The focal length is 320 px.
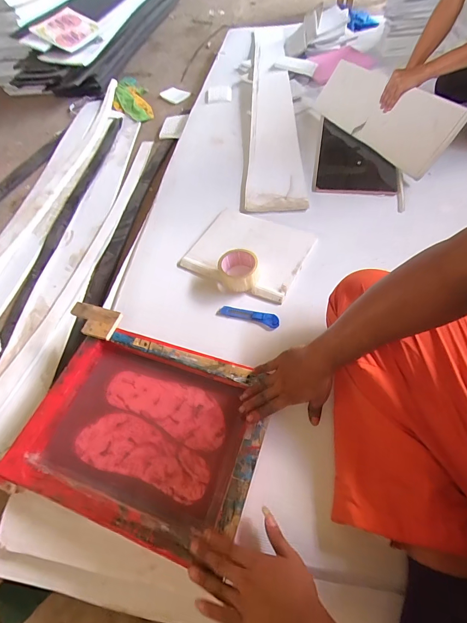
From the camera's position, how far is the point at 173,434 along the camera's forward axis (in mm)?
587

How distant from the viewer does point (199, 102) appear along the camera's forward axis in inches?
47.23

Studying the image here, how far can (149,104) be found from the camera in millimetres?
1384

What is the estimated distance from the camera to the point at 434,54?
0.877m

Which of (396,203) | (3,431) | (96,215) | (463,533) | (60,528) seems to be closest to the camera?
(463,533)

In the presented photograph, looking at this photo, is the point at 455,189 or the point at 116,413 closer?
the point at 116,413

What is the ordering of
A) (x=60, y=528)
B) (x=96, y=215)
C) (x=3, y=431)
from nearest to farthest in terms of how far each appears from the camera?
(x=60, y=528) < (x=3, y=431) < (x=96, y=215)

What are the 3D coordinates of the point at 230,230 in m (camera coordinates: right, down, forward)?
(-0.006, -0.212, 0.827)

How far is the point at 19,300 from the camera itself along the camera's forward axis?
87.7 centimetres

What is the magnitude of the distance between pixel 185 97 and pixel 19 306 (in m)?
1.086

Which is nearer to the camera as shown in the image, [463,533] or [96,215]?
[463,533]

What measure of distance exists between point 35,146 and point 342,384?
56.27 inches

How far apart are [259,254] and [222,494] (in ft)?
1.674

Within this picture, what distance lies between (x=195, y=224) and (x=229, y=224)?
201mm

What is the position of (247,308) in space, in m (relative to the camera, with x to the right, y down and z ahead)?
(0.031, -0.009, 0.719)

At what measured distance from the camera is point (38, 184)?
1.081 meters

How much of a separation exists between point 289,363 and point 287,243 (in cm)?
38.7

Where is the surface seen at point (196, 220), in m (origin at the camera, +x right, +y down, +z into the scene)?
(-0.118, -0.292, 1.013)

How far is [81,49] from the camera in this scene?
130.0cm

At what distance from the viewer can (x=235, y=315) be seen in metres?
0.713

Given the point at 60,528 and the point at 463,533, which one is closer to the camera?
the point at 463,533

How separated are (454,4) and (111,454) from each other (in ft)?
4.222

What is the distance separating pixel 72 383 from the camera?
2.054 feet
